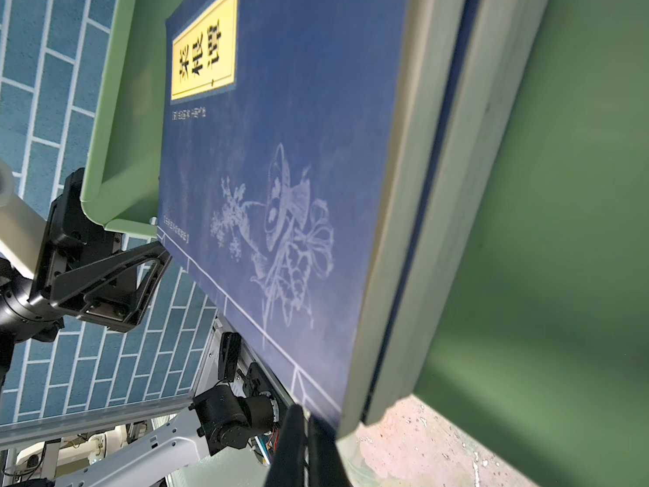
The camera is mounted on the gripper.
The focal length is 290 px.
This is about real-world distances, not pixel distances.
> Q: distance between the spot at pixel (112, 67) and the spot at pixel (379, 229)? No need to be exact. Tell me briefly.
I'd say 20 centimetres.
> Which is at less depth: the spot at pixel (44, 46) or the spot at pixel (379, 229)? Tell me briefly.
The spot at pixel (379, 229) sits closer.
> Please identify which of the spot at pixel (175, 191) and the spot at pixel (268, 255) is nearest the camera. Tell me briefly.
The closer one is the spot at pixel (268, 255).
